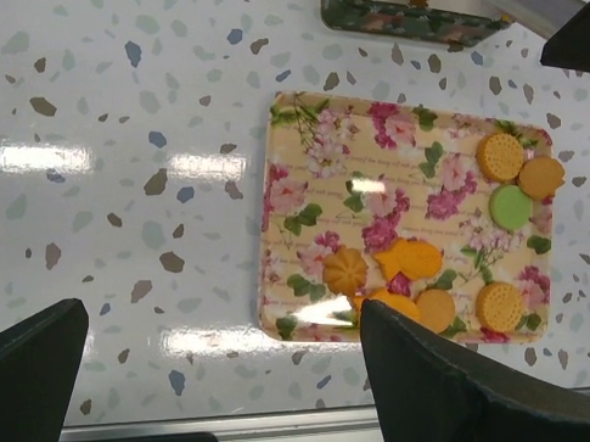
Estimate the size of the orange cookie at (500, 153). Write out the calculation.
Actual size ≈ 4.7 cm
Edge pixels: (500, 133), (500, 182)
Apparent size = 182 - 133 = 49 px
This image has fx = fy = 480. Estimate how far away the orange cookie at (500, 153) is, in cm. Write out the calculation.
Distance = focal length × actual size / apparent size = 480 × 4.7 / 49 = 46.0 cm
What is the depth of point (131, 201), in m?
0.387
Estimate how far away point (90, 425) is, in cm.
37.5
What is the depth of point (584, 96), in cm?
49.7
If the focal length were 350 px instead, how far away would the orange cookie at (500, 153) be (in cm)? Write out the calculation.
Distance = focal length × actual size / apparent size = 350 × 4.7 / 49 = 33.6 cm
